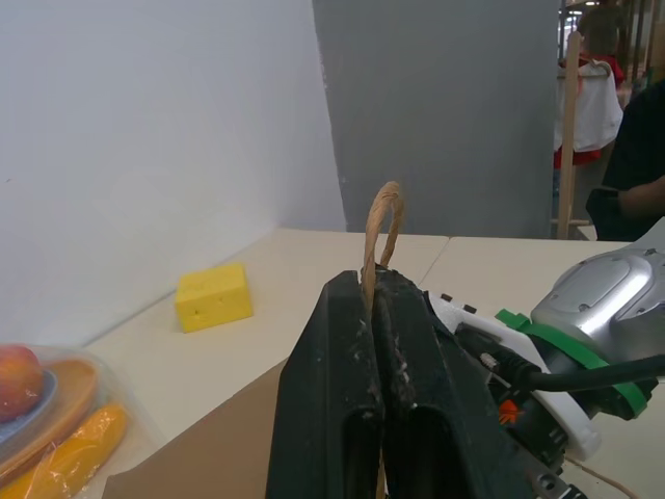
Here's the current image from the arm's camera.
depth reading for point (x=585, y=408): 191 millimetres
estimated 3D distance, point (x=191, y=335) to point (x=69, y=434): 215 millimetres
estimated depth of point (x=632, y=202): 929 millimetres
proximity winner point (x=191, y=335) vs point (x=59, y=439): point (x=59, y=439)
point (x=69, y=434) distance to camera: 369 millimetres
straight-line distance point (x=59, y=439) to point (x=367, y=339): 410 millimetres
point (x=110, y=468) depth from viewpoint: 359 millimetres
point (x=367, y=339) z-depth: 65 millimetres
